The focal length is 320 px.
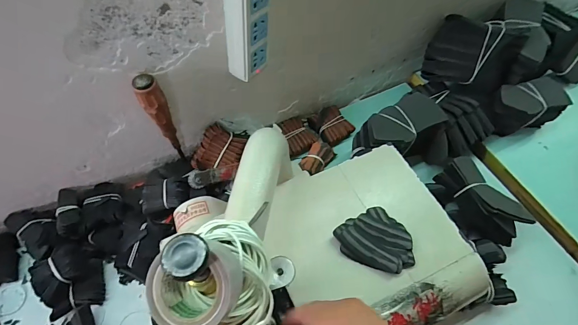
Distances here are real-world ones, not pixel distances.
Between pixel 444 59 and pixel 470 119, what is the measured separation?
116 millimetres

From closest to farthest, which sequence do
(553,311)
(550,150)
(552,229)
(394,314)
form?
(394,314) < (553,311) < (552,229) < (550,150)

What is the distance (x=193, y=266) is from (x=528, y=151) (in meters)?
0.69

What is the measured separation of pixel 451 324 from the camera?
18.33 inches

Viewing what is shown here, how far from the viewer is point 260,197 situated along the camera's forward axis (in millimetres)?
293

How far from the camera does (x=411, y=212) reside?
0.41 metres

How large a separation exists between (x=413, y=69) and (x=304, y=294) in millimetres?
534

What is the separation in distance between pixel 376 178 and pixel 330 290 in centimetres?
15.8

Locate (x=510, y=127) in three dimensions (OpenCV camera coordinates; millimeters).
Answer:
(413, -65, 594)

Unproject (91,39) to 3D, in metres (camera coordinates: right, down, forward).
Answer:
(-0.217, -0.135, 0.351)

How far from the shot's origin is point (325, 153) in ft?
1.94

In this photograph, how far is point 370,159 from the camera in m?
0.45

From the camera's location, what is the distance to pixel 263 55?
426 mm

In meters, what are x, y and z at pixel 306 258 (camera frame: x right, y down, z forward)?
(0.020, 0.114, 0.379)

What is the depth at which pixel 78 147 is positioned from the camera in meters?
0.46

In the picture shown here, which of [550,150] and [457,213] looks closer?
[457,213]

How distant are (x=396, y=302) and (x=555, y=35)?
1.971 ft

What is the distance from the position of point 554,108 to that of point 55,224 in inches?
33.88

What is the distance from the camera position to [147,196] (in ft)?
1.71

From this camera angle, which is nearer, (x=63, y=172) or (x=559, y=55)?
(x=63, y=172)

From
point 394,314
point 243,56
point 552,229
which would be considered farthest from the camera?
point 552,229

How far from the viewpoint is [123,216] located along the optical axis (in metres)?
0.51

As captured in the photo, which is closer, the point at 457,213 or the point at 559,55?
the point at 457,213
